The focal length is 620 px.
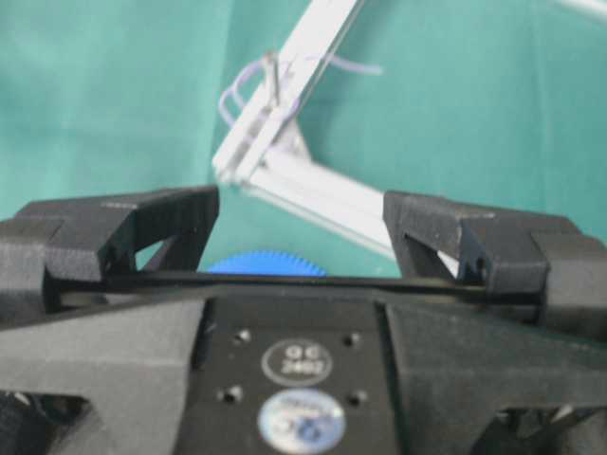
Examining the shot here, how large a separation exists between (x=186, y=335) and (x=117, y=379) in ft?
0.04

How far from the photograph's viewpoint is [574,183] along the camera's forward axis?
0.46 meters

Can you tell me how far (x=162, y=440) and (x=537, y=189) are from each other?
1.401 feet

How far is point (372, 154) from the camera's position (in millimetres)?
435

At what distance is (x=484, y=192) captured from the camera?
44.4cm

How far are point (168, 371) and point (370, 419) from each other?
0.095 ft

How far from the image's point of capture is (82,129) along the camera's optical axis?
39.7cm

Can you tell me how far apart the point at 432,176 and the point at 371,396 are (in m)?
0.37

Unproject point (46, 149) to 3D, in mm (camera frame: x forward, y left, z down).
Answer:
(389, 160, -55)

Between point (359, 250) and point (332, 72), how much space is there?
5.33 inches

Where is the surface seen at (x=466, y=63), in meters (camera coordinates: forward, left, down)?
(0.473, -0.128, -0.132)

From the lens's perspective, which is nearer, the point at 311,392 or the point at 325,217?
the point at 311,392

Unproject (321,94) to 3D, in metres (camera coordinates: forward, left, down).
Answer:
(0.437, -0.016, -0.100)

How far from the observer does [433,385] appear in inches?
3.46

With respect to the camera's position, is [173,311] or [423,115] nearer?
[173,311]

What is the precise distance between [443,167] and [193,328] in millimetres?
375

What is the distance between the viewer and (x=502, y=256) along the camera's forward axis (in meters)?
0.12

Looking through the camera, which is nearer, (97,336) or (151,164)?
(97,336)

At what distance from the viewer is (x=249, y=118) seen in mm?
389

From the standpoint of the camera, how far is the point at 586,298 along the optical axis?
115 millimetres

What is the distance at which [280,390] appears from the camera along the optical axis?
83 mm
